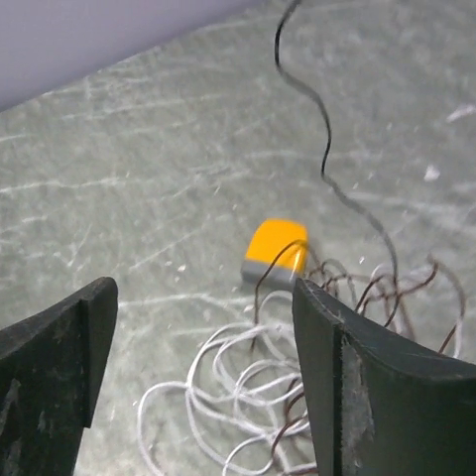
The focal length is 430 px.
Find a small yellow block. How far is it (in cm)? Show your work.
Pixel: (278, 233)
Edge pixels: (248, 247), (307, 258)
Apparent span = sqrt((307 - 248)^2 + (258 - 247)^2) = 60 px
Actual span ≈ 4.4 cm
Depth = focal length * actual span / apparent span = 430 * 4.4 / 60 = 31.5 cm
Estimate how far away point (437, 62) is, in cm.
42.1
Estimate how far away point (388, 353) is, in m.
0.080
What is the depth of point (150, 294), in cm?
35.1
